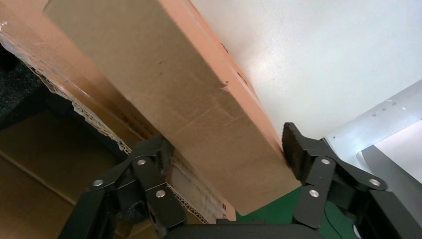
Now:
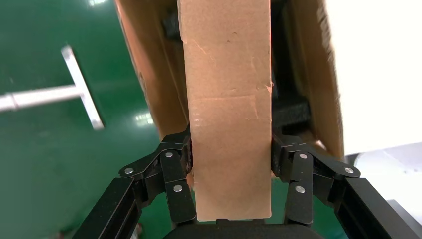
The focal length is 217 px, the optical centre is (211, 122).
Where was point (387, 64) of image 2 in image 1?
[277, 54]
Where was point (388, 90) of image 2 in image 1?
[294, 81]
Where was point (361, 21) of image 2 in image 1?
[217, 18]
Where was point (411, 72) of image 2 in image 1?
[309, 52]
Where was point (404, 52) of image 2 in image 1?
[289, 33]
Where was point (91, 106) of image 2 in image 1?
hidden
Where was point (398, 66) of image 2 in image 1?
[291, 51]
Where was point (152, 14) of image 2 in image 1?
out of view
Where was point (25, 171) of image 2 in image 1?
out of view
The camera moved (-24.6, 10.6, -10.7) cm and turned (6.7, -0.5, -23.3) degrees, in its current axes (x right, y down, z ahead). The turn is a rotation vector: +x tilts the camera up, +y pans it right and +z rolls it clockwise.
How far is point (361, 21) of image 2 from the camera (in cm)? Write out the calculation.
In image 1: (217, 18)
Lens distortion: small
Without the rotation = (217, 18) rotated by (-6.7, 0.5, 23.3) degrees = (252, 58)
Shift in x = 252 − 361 = -109 px
Pixels from centre = 252 − 211 = 41 px
Depth = (focal length × move right − pixels from centre × move ahead) / shift = (217 × (-24.6) − 41 × (-10.7)) / (-109) = (-5338.2 − (-438.7)) / (-109) = -4899.5 / (-109) = 44.9 cm
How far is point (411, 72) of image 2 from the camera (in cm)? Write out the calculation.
In image 1: (309, 52)
Lens distortion: small
Without the rotation = (309, 52) rotated by (-6.7, 0.5, 23.3) degrees = (324, 122)
Shift in x = 324 − 411 = -87 px
Pixels from centre = 324 − 211 = 113 px
Depth = (focal length × move right − pixels from centre × move ahead) / shift = (217 × (-24.6) − 113 × (-10.7)) / (-87) = (-5338.2 − (-1209.1)) / (-87) = -4129.1 / (-87) = 47.5 cm
